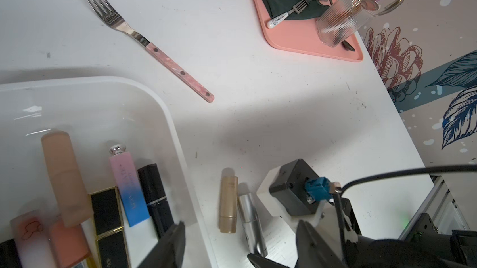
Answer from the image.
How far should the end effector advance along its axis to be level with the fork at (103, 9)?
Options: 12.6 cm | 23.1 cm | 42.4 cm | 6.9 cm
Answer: 23.1 cm
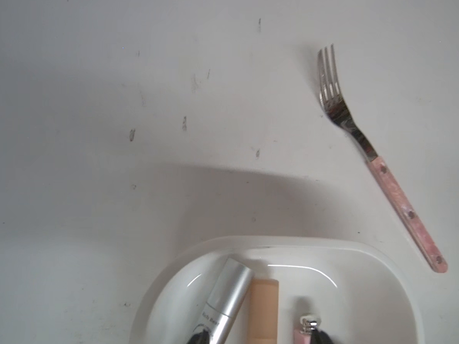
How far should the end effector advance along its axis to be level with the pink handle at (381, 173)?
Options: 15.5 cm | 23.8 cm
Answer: 15.5 cm
